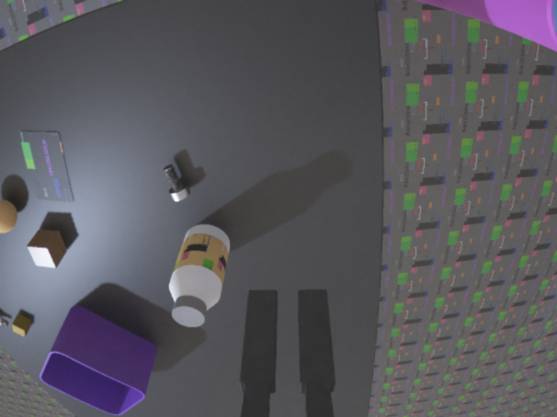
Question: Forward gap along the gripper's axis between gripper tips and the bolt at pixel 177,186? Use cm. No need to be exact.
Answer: 20 centimetres.

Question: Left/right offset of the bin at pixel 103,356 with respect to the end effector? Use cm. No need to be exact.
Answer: 25 centimetres to the left.

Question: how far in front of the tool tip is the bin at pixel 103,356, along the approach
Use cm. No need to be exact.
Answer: 16 centimetres.

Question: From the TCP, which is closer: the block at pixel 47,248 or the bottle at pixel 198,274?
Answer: The bottle.

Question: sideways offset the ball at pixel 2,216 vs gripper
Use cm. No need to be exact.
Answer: 32 centimetres to the left.

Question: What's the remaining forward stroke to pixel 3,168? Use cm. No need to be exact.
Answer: 22 centimetres.

